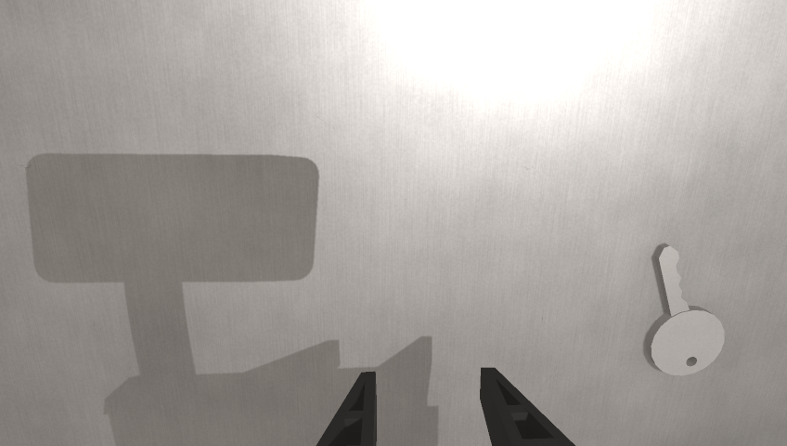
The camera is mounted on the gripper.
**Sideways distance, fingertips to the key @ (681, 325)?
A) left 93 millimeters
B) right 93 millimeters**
B

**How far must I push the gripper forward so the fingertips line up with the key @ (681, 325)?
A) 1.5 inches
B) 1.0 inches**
A

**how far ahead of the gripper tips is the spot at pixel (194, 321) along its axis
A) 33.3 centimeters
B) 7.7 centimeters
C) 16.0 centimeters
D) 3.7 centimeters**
D

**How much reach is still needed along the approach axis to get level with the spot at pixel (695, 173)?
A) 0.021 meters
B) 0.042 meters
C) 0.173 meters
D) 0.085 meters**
B

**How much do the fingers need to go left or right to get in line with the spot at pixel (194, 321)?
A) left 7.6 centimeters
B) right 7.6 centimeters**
A

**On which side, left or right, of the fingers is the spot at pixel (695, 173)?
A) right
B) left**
A

